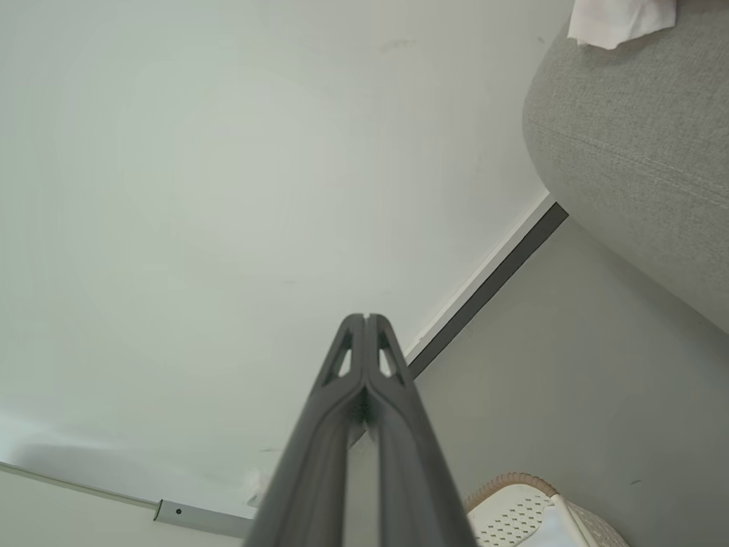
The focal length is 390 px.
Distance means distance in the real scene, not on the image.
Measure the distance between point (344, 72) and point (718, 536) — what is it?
2.327 ft

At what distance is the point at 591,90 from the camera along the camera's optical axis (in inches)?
11.61

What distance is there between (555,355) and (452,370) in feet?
0.788

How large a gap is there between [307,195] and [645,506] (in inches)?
24.70

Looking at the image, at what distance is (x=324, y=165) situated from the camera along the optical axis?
64.2 centimetres

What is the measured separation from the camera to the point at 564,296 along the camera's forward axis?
0.650 meters

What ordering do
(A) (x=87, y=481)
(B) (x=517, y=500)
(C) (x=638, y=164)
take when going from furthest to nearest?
1. (A) (x=87, y=481)
2. (B) (x=517, y=500)
3. (C) (x=638, y=164)

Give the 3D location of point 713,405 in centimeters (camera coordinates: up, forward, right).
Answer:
(-14.5, 40.2, 38.6)

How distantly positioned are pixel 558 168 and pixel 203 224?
0.552m

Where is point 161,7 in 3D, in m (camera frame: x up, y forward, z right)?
(0.347, 0.521, -0.265)

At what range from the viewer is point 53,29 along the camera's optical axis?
1.698ft

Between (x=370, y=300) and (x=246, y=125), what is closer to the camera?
(x=246, y=125)

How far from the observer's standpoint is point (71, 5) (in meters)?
0.508

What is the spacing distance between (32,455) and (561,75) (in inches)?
51.38

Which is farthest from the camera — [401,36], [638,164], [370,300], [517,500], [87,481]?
[87,481]

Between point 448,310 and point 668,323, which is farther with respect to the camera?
point 448,310

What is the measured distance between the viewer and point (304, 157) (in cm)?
63.3

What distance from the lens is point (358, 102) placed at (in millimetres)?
602

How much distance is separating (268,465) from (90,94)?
89.8cm

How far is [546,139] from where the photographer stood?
356 mm

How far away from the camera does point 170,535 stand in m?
0.823

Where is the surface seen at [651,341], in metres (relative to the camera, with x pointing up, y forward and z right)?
(-0.088, 0.493, 0.376)
